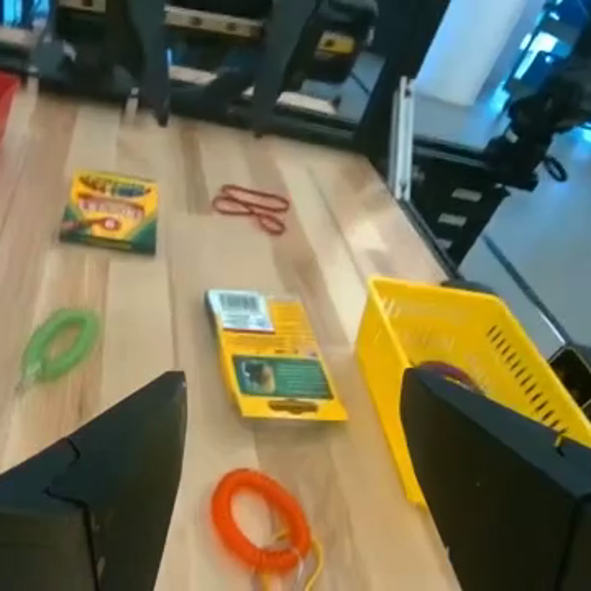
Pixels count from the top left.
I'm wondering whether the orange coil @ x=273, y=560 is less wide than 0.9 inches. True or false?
False.

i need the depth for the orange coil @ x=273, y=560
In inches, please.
9.8 inches.

